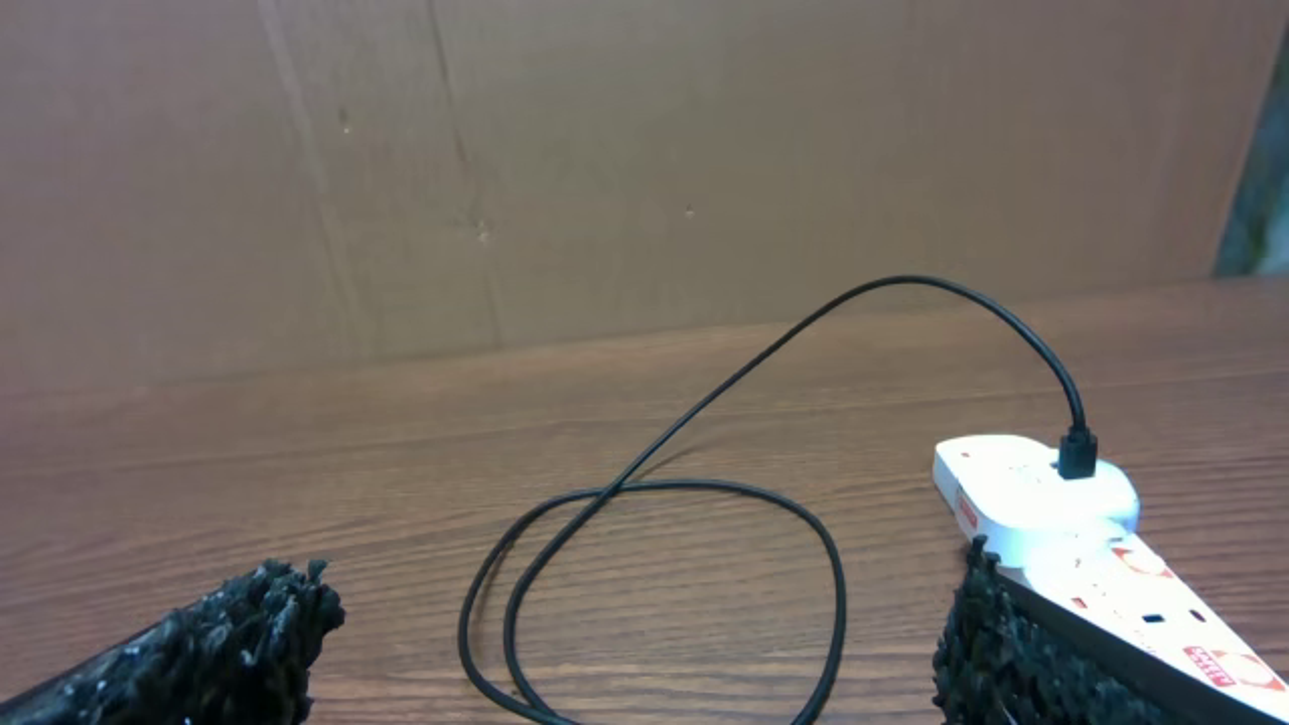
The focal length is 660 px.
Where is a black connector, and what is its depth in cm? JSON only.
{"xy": [1076, 462], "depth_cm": 28.3}
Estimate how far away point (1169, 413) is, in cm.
42.0
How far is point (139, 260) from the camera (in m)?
0.63
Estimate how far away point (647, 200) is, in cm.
58.8
